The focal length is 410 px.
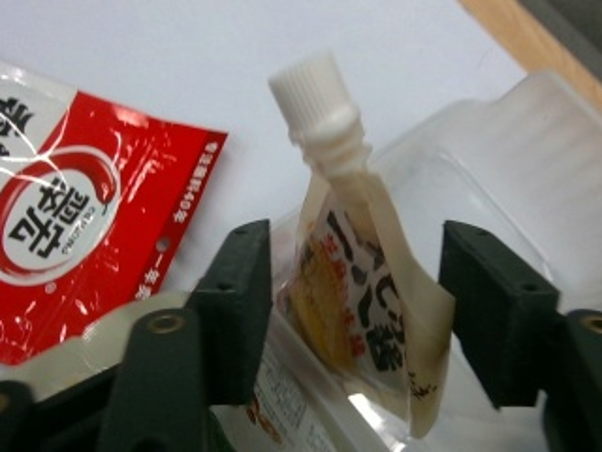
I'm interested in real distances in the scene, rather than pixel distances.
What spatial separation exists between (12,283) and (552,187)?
31.1 cm

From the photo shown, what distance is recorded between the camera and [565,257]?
26.2cm

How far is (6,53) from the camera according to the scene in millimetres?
263

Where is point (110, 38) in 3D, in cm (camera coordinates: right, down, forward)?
(-12.8, -12.6, 28.0)

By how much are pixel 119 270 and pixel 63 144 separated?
90 mm

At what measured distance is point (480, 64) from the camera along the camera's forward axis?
32.9 cm

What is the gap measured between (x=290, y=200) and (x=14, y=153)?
0.160m

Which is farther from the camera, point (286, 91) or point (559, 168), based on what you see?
point (559, 168)

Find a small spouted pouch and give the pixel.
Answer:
[350, 290]

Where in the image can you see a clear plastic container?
(582, 189)

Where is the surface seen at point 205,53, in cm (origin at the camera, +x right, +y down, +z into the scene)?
(-6.6, -12.1, 28.8)

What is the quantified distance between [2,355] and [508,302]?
0.226 meters

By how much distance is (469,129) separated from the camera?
25.9 centimetres

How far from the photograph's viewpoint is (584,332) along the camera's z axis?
0.062 metres

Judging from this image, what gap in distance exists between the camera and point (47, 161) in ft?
0.795

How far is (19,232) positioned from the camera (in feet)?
0.737

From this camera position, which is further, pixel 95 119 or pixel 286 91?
pixel 95 119

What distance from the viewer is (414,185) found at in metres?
0.277
